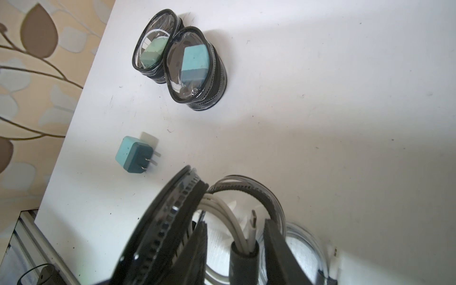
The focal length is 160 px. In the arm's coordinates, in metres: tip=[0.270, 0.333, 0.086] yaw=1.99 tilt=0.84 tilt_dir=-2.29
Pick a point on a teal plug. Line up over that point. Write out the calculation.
Teal plug: at (133, 155)
Spot straight below the gripper: (263, 214)
Gap right in the image ≈ -0.178 m
Gap up in the image ≈ 0.063 m
Image right, in the arm's axes = (cos(yaw), sin(yaw)) = (cos(1.99), sin(1.99)) = (-0.407, 0.913)
Image up, in the arm's axes = (-sin(yaw), cos(yaw)) = (-0.913, -0.407)
Move = gap right × image right + gap up × image up = -0.178 × (-0.407, 0.913) + 0.063 × (-0.913, -0.407) = (0.015, -0.188) m
Target = tip + move = (0.270, 0.333) + (0.015, -0.188) = (0.285, 0.145) m
Distance to move = √(0.015² + (-0.188)²) = 0.189 m
Lined up before moving (within 0.02 m)? 0.189 ≥ 0.02, so no
